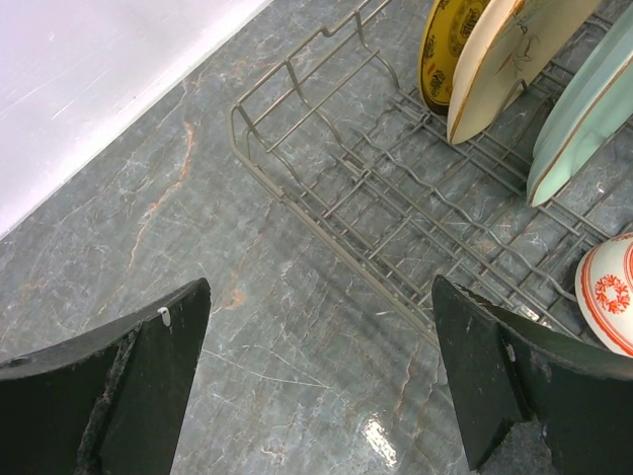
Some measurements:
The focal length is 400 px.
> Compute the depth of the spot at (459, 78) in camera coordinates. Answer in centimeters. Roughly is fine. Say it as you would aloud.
Twenty-six centimetres.
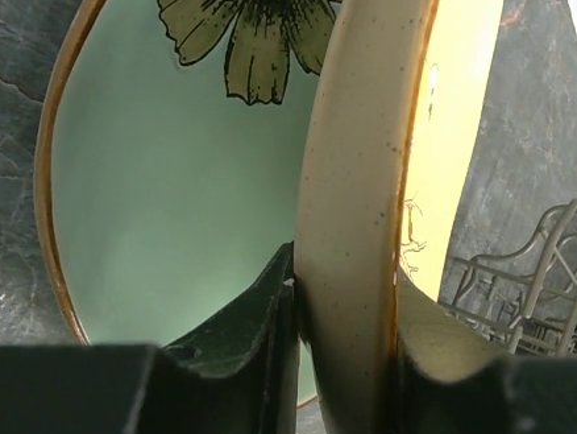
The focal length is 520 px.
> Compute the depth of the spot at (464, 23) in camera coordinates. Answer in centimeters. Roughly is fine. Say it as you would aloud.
Twenty centimetres.
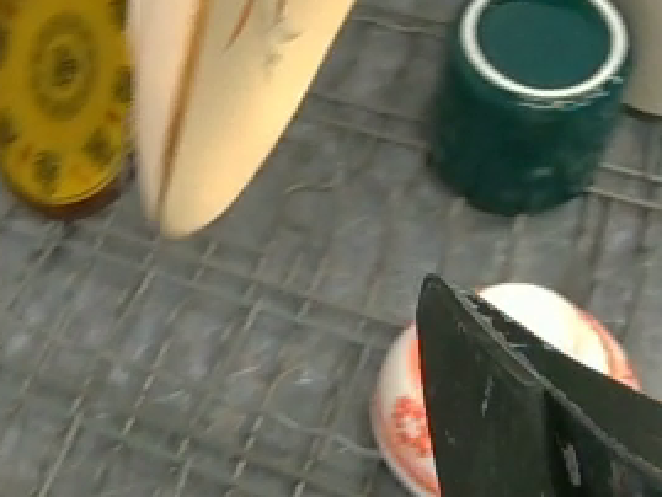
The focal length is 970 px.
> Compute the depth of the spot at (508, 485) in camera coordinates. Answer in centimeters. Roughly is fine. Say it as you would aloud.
Eleven centimetres.
